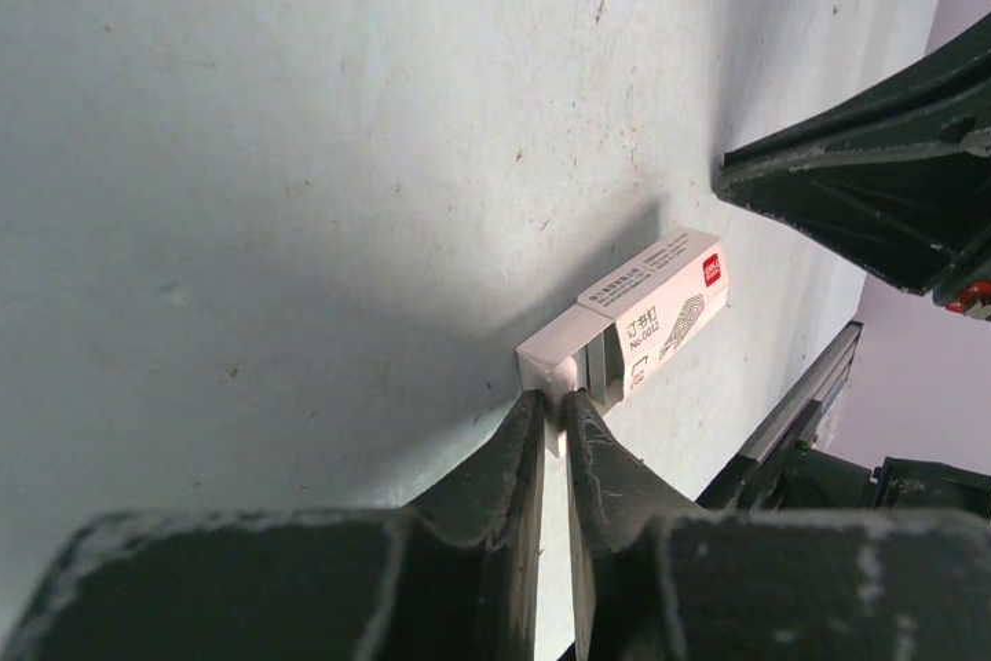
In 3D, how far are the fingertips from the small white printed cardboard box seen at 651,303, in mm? About 39 mm
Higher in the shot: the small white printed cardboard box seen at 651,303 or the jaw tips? The small white printed cardboard box seen at 651,303
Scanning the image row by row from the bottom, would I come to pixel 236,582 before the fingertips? Yes
